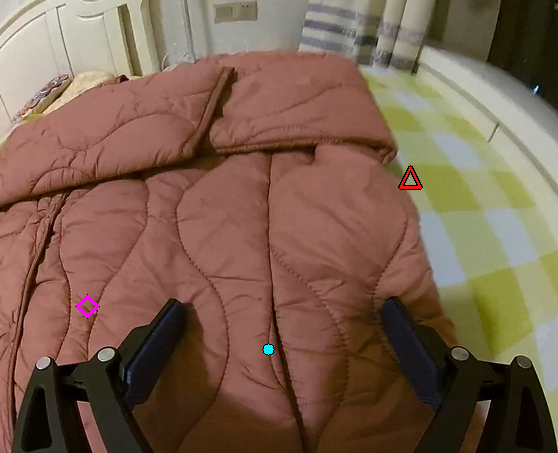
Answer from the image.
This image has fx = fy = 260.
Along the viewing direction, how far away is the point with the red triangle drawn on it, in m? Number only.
0.18

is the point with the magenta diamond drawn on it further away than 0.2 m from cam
Nope

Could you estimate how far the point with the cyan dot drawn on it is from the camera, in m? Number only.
0.10

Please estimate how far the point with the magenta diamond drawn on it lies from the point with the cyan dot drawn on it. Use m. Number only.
0.10

